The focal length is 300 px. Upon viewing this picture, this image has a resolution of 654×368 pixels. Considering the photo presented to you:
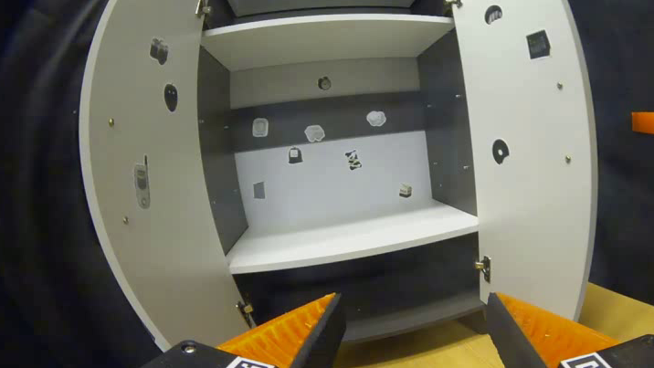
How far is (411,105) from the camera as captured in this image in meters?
0.679

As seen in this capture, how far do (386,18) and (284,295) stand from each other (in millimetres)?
713

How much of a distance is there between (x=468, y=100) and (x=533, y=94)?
0.540ft

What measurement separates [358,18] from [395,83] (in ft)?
0.909

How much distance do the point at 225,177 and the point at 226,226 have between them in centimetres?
11.4

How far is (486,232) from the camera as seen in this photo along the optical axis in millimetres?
445

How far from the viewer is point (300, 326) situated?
11.9 cm

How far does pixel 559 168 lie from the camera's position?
0.837ft

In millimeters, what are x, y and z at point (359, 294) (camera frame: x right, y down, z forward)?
(61, 291, 633)

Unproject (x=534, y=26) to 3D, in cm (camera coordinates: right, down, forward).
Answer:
(23.5, -22.3, 23.7)

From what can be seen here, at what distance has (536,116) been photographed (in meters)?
0.280

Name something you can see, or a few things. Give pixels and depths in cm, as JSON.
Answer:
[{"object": "white shelves", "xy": [350, 240], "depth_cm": 51.2}]

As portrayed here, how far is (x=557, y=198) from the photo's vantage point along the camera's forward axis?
265 mm

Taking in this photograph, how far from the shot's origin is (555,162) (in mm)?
260

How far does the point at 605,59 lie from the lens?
0.608 meters

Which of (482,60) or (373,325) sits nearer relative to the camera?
(482,60)

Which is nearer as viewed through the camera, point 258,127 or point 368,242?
point 368,242

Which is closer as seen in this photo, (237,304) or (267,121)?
(237,304)
